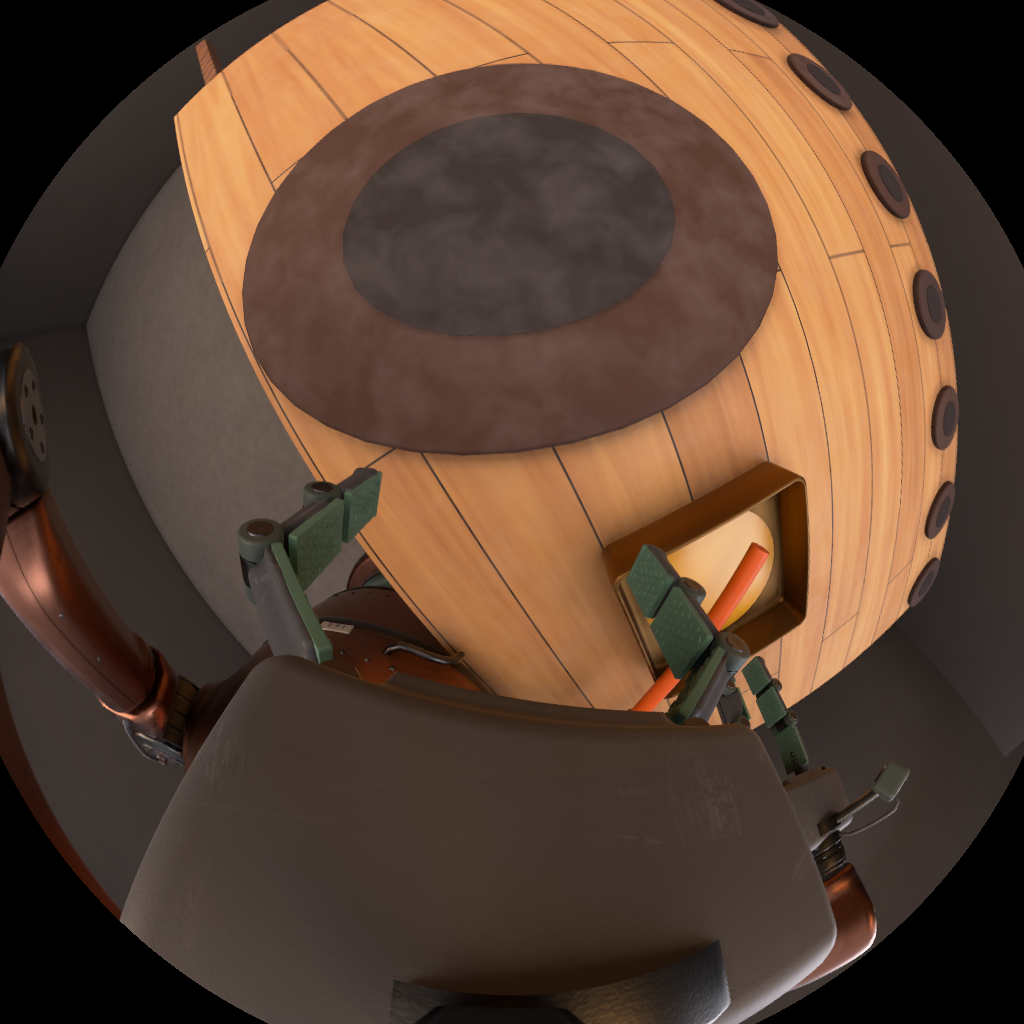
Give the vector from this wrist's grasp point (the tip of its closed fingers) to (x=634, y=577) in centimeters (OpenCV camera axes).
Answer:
(6.5, 2.6, 0.2)

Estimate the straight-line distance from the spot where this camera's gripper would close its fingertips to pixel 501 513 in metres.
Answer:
0.16

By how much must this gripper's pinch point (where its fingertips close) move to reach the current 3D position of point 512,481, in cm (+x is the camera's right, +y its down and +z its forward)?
(0.1, -3.8, 15.1)

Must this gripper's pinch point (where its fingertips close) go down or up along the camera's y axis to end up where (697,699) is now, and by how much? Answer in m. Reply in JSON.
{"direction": "down", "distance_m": 0.042}

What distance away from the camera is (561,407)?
27.3cm

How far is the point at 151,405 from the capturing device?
38.10 inches

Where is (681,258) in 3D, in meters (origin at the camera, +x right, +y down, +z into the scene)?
(0.149, -0.222, 0.216)

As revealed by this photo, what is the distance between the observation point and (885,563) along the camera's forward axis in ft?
1.20

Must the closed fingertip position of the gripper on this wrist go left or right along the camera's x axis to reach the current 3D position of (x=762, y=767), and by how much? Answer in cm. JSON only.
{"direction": "right", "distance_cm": 4.4}

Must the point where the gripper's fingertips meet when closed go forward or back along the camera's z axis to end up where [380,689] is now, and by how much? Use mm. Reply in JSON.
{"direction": "back", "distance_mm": 129}

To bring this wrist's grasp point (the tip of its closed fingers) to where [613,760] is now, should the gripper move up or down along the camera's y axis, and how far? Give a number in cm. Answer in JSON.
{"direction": "down", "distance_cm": 2.6}

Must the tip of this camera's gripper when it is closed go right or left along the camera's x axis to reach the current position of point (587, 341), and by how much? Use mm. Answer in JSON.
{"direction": "right", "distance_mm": 62}

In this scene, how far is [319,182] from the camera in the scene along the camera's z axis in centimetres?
18.0

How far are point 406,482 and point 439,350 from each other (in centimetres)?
13.1

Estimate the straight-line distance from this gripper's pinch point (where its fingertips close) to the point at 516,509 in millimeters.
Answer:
162

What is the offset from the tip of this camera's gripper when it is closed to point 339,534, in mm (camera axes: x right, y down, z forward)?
(-69, 0, -46)

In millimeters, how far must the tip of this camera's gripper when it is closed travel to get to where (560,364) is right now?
162

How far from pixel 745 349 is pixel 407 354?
0.33 m

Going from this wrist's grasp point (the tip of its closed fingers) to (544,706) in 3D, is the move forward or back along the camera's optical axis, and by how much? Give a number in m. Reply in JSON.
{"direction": "back", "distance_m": 0.119}

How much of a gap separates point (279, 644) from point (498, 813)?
0.06 meters
